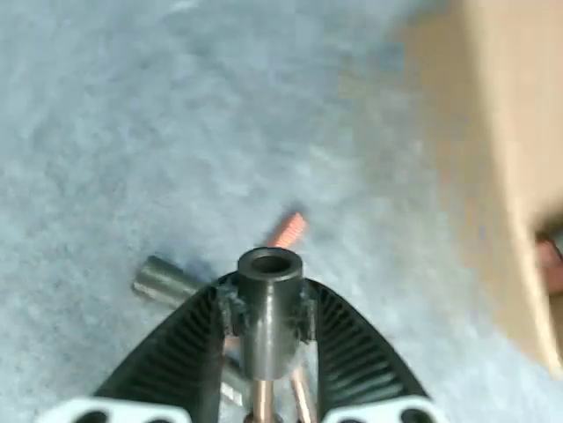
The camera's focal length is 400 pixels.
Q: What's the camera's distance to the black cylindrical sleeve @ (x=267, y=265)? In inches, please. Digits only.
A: 4.6
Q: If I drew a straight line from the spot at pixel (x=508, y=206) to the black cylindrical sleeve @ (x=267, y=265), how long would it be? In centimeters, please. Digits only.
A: 8.7
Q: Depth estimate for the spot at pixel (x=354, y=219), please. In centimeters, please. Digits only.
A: 18.3
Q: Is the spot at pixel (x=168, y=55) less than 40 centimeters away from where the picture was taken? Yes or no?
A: yes
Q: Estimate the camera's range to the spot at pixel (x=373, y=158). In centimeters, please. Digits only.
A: 17.5
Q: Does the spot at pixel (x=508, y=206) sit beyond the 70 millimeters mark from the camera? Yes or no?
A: yes
